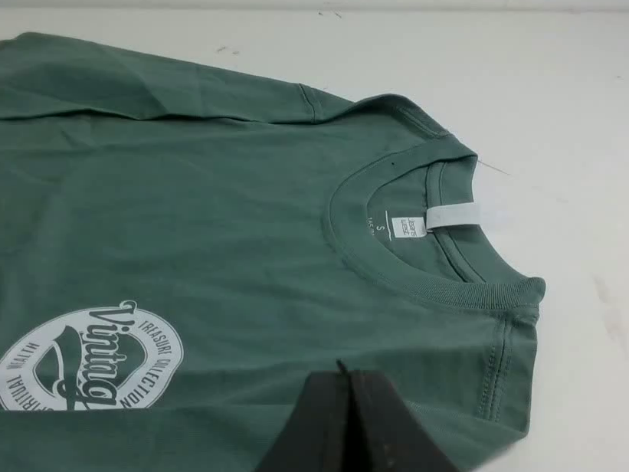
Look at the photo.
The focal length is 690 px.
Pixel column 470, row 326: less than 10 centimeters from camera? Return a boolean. False
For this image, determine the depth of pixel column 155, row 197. 0.446 meters.
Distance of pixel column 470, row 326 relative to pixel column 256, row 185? 0.180 meters.
